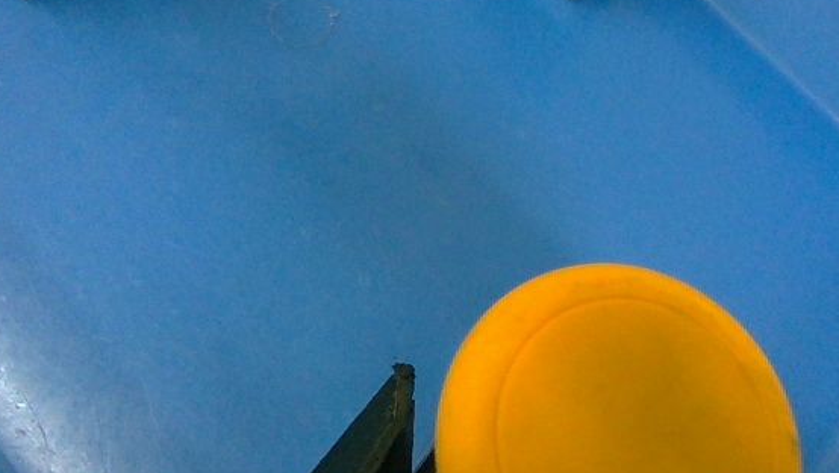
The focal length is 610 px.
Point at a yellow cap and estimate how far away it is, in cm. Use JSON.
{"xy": [620, 444], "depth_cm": 6.5}
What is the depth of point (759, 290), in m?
0.158
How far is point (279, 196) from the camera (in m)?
0.141
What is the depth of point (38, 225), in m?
0.129
